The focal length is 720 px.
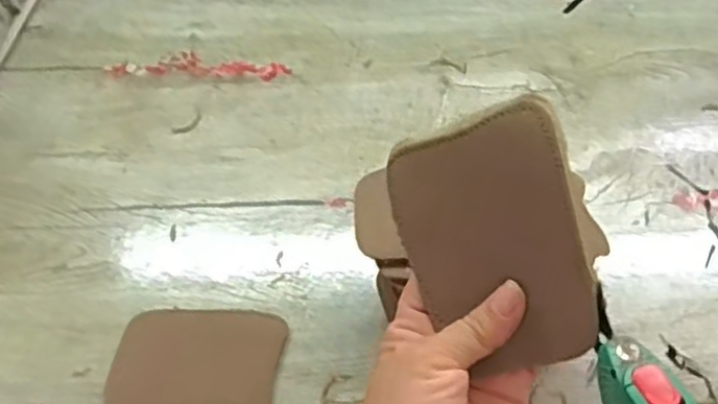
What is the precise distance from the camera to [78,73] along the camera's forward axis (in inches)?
28.69

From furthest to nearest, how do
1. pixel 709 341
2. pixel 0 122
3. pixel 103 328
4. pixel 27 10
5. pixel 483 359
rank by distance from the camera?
pixel 27 10 > pixel 0 122 > pixel 103 328 > pixel 709 341 > pixel 483 359

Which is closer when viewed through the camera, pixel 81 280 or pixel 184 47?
pixel 81 280

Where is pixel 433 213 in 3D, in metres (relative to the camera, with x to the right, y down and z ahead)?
(0.036, 0.006, 0.336)

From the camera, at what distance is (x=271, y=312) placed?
548 millimetres

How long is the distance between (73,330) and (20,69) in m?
0.306

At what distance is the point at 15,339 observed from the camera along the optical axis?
0.565 m

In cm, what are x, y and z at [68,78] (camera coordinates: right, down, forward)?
(-26.7, -11.3, 72.6)

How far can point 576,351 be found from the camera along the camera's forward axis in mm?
306

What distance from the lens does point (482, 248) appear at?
325 millimetres

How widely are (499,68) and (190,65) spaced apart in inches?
11.58

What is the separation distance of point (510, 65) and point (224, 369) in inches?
15.11

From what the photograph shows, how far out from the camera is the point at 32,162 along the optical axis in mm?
663

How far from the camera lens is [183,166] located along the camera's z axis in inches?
25.38

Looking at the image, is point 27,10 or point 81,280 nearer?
point 81,280

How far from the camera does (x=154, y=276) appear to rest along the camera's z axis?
57.8 cm

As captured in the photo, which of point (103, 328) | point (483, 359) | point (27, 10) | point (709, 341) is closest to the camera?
point (483, 359)

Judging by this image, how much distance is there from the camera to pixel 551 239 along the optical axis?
0.307m

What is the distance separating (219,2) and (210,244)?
30.3 cm

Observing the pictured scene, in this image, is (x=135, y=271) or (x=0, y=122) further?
(x=0, y=122)

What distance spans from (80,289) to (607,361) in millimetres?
432

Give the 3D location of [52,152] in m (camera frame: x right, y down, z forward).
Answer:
(-0.259, -0.040, 0.665)

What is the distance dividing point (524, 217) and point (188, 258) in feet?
1.126
